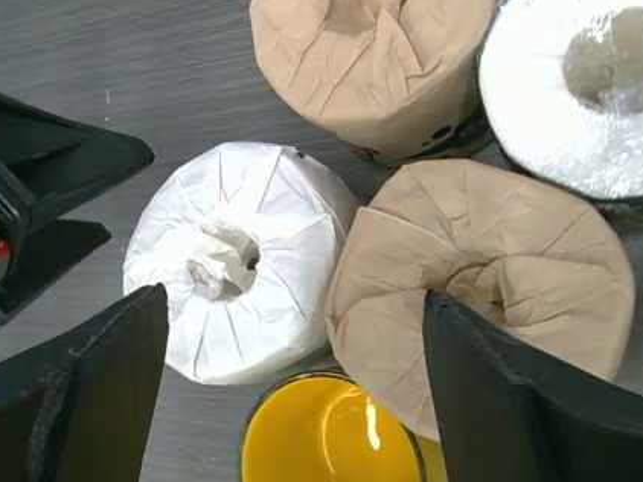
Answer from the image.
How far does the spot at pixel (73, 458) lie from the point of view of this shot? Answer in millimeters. 90 mm
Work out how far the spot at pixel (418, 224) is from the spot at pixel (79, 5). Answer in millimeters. 382 mm
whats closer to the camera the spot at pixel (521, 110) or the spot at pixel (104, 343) the spot at pixel (104, 343)
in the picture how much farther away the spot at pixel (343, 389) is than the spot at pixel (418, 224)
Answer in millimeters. 101 mm
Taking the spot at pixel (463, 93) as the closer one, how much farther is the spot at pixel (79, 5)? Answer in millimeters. 221 mm
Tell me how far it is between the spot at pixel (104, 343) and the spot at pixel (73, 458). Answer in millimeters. 21 mm
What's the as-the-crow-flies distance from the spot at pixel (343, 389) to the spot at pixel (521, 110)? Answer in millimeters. 175 mm
